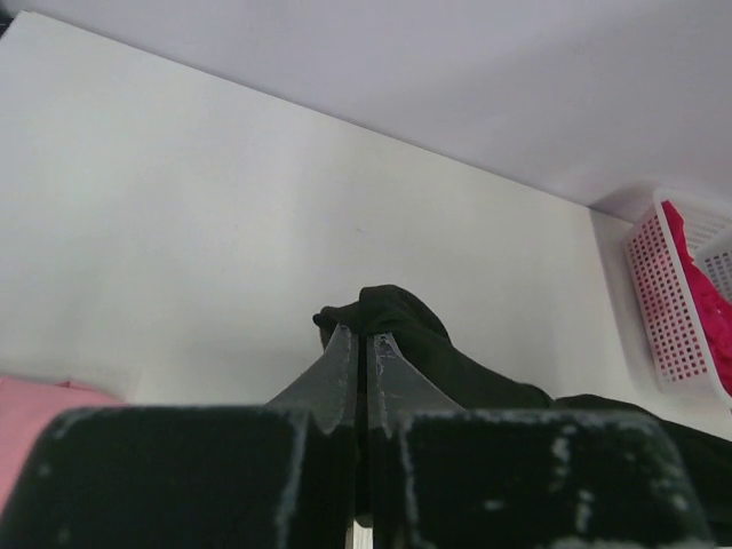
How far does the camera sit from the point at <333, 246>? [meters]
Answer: The depth is 0.55 m.
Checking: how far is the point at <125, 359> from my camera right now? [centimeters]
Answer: About 41 cm from the camera.
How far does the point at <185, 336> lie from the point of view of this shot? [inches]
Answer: Approximately 17 in.
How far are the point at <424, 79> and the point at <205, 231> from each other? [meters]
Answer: Somewhere around 0.34 m.
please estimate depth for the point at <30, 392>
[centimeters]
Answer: Roughly 36 cm.
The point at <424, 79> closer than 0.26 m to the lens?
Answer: no
